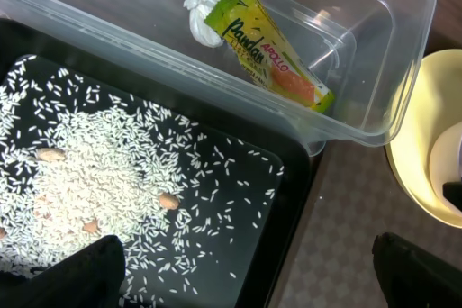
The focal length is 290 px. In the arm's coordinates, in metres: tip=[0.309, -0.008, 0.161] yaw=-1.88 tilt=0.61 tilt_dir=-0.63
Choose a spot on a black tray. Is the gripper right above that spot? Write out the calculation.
Black tray: pixel (254, 227)
Where the gripper would land: (202, 206)
Error right in the picture ≈ 0.047 m
Error up in the picture ≈ -0.019 m
Picture right, in the arm's axes = (cos(yaw), sin(yaw)) = (cos(-1.88), sin(-1.88)) = (-0.304, -0.953)
Picture up, in the arm's axes = (-sin(yaw), cos(yaw)) = (0.953, -0.304)
Move = error right × picture right + error up × picture up = 0.047 × (-0.304, -0.953) + (-0.019) × (0.953, -0.304) = (-0.032, -0.039) m
Target = tip + move = (0.309, -0.008) + (-0.032, -0.039) = (0.277, -0.047) m
Distance to move = √((-0.032)² + (-0.039)²) = 0.050 m
Lined up (within 0.02 m)? 0.050 ≥ 0.02, so no
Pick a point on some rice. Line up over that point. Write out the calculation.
Rice: pixel (141, 193)
Where the gripper would land: (202, 206)
Error right in the picture ≈ -0.052 m
Error up in the picture ≈ 0.012 m
Picture right, in the arm's axes = (cos(yaw), sin(yaw)) = (cos(-1.88), sin(-1.88)) = (-0.304, -0.953)
Picture up, in the arm's axes = (-sin(yaw), cos(yaw)) = (0.953, -0.304)
Move = error right × picture right + error up × picture up = -0.052 × (-0.304, -0.953) + 0.012 × (0.953, -0.304) = (0.027, 0.046) m
Target = tip + move = (0.309, -0.008) + (0.027, 0.046) = (0.336, 0.038) m
Distance to move = √(0.027² + 0.046²) = 0.053 m
Lined up before the move (within 0.02 m)? 0.053 ≥ 0.02, so no
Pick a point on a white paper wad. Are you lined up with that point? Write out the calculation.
White paper wad: pixel (196, 5)
Where the gripper would land: (202, 206)
Error right in the picture ≈ -0.012 m
Error up in the picture ≈ 0.173 m
Picture right, in the arm's axes = (cos(yaw), sin(yaw)) = (cos(-1.88), sin(-1.88)) = (-0.304, -0.953)
Picture up, in the arm's axes = (-sin(yaw), cos(yaw)) = (0.953, -0.304)
Move = error right × picture right + error up × picture up = -0.012 × (-0.304, -0.953) + 0.173 × (0.953, -0.304) = (0.169, -0.041) m
Target = tip + move = (0.309, -0.008) + (0.169, -0.041) = (0.478, -0.049) m
Distance to move = √(0.169² + (-0.041)²) = 0.174 m
Lined up (within 0.02 m)? 0.174 ≥ 0.02, so no
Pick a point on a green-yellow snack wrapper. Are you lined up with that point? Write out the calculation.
Green-yellow snack wrapper: pixel (267, 57)
Where the gripper would land: (202, 206)
Error right in the picture ≈ 0.050 m
Error up in the picture ≈ 0.130 m
Picture right, in the arm's axes = (cos(yaw), sin(yaw)) = (cos(-1.88), sin(-1.88)) = (-0.304, -0.953)
Picture up, in the arm's axes = (-sin(yaw), cos(yaw)) = (0.953, -0.304)
Move = error right × picture right + error up × picture up = 0.050 × (-0.304, -0.953) + 0.130 × (0.953, -0.304) = (0.109, -0.087) m
Target = tip + move = (0.309, -0.008) + (0.109, -0.087) = (0.418, -0.095) m
Distance to move = √(0.109² + (-0.087)²) = 0.139 m
Lined up (within 0.02 m)? 0.139 ≥ 0.02, so no
